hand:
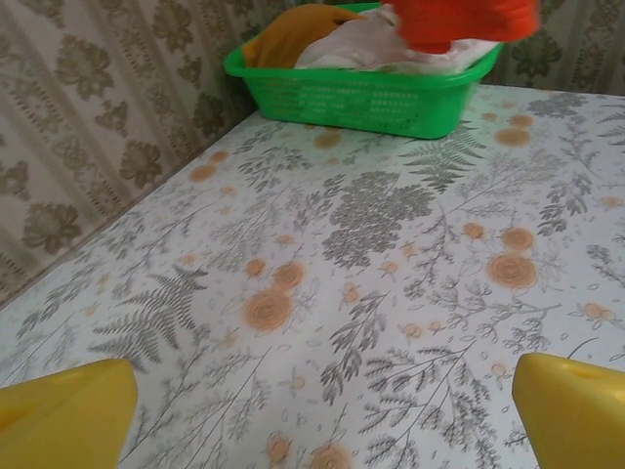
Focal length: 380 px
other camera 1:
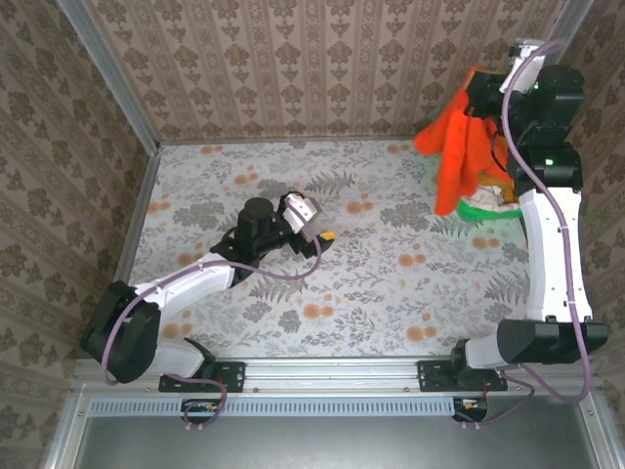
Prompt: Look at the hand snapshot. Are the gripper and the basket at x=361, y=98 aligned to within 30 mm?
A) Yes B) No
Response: B)

